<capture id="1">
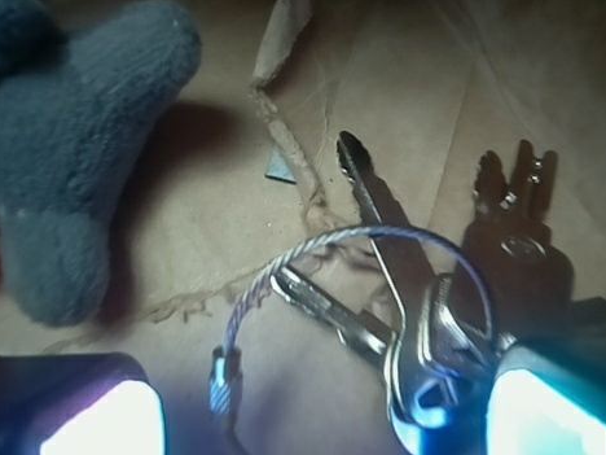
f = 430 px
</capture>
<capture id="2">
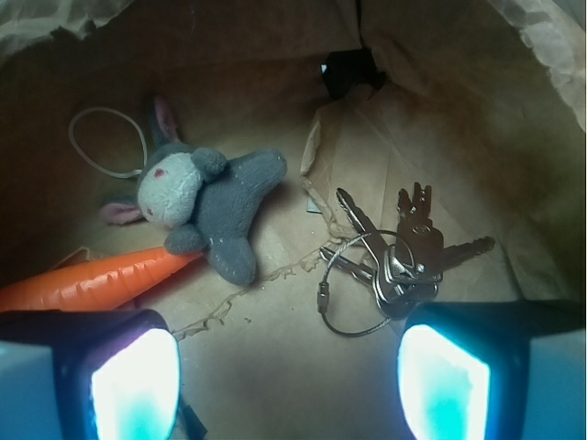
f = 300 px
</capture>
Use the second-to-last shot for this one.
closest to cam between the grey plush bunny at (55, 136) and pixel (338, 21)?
grey plush bunny at (55, 136)
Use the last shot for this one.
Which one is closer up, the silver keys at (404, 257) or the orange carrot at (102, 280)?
orange carrot
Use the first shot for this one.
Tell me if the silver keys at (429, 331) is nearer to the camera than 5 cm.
No
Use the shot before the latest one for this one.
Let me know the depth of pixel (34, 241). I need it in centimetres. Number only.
7.2
